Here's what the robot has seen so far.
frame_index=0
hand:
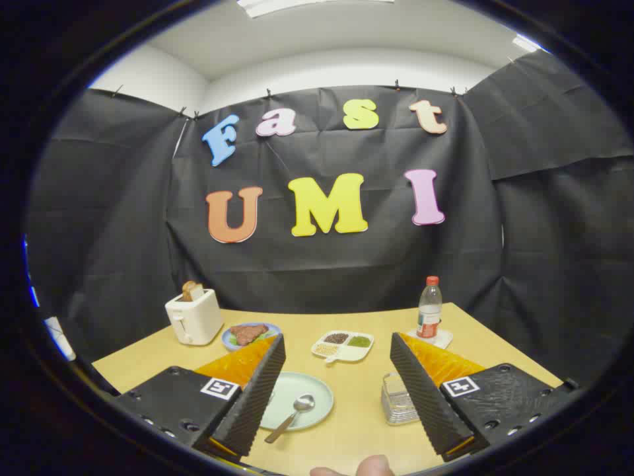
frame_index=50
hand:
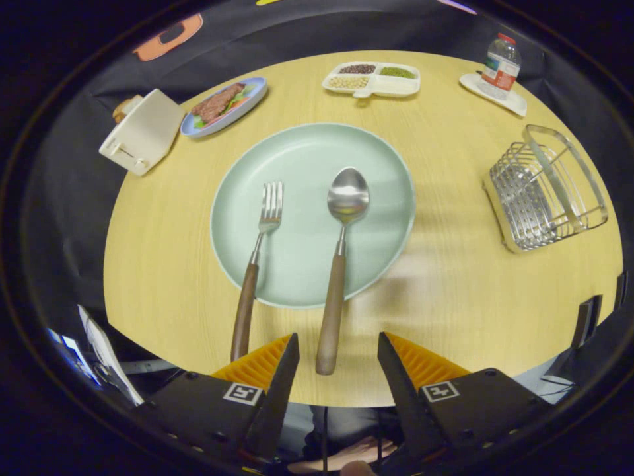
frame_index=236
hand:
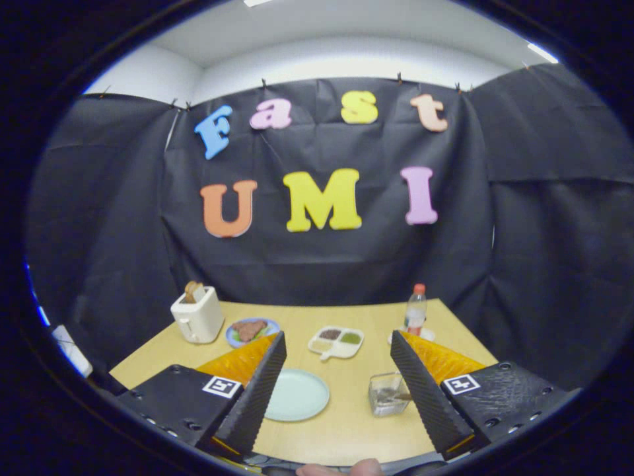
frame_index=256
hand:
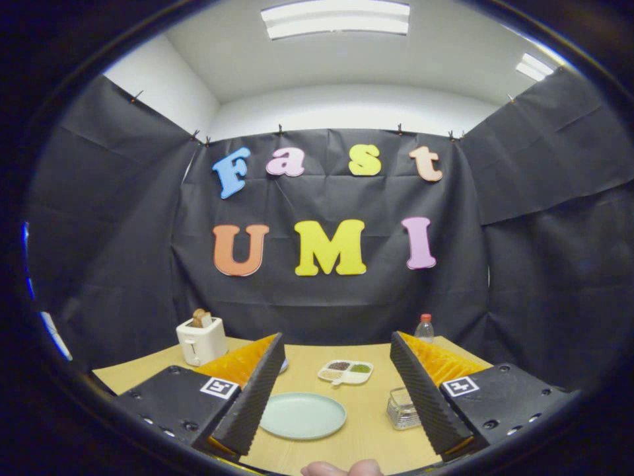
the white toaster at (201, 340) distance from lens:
19.3 inches
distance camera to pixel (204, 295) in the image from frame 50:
8.3 inches
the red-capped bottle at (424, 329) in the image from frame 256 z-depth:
20.3 inches
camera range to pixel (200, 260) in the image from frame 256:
40.8 inches
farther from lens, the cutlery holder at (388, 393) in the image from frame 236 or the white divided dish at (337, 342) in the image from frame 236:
the white divided dish
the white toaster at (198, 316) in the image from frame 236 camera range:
21.4 inches
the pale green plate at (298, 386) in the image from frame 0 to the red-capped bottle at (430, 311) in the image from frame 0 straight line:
15.0 inches
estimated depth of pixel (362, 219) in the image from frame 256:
42.1 inches
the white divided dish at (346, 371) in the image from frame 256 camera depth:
20.9 inches
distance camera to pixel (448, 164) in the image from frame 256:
41.8 inches
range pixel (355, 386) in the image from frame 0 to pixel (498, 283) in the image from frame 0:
36.8 inches
